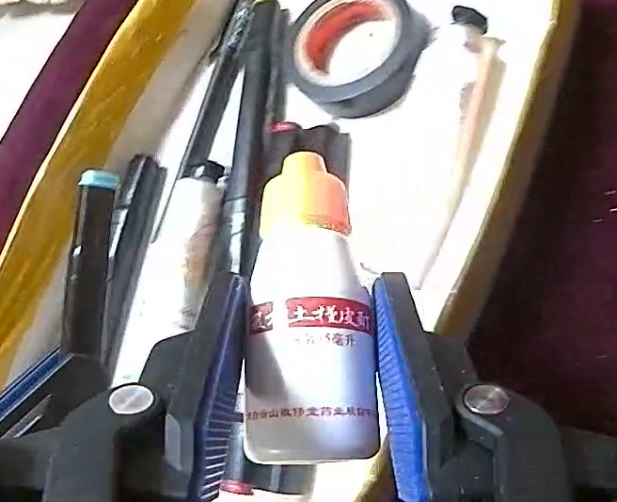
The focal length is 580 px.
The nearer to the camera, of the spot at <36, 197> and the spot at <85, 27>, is the spot at <36, 197>.
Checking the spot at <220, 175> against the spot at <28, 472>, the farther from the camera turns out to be the spot at <220, 175>.
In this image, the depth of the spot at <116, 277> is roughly 24.8 cm.
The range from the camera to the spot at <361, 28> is 23.3 cm.
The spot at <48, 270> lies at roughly 25.4 cm from the camera.
